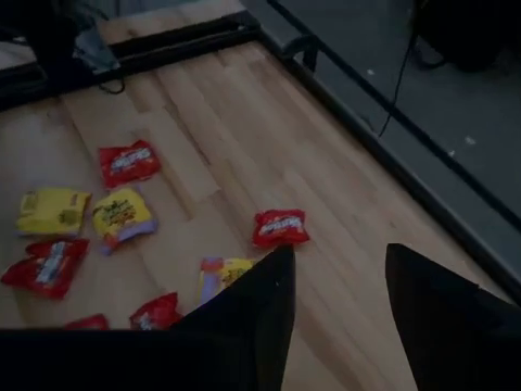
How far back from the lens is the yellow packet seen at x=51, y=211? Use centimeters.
about 45 centimeters

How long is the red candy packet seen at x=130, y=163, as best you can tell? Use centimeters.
about 8 centimeters

